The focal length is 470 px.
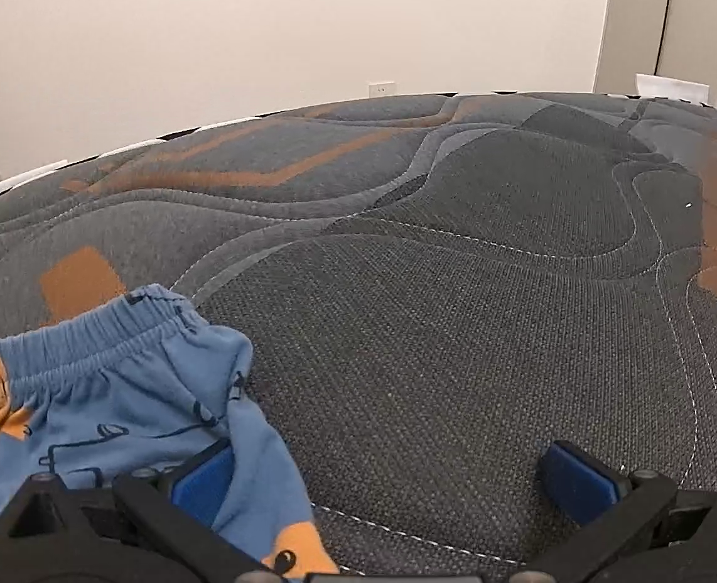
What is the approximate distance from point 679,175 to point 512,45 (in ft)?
4.087

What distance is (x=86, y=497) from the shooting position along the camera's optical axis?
7.9 cm

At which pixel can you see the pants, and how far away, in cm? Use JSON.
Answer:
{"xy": [96, 404], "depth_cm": 13.5}

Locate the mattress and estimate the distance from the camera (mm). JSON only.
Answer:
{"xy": [517, 310], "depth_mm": 201}

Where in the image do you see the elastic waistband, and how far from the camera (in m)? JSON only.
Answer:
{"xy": [96, 335], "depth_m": 0.148}

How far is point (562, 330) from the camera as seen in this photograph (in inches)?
7.53

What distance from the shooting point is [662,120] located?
0.533m

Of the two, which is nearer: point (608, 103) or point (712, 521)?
point (712, 521)

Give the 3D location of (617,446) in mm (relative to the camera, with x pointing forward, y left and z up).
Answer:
(143, -94, -54)

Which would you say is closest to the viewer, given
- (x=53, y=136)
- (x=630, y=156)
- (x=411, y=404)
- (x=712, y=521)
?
(x=712, y=521)

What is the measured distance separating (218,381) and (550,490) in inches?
4.47

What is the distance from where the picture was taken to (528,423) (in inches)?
6.03

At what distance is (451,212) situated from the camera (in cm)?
27.1

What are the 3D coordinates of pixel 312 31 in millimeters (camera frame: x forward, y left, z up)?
(1163, 140, 732)

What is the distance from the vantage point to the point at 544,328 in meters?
0.192

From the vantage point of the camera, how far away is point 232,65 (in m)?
1.156

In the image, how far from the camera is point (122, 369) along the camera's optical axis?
0.463 feet

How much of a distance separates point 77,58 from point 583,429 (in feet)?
4.510

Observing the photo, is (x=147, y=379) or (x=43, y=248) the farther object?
(x=43, y=248)

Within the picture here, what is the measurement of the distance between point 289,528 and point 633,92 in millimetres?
1796
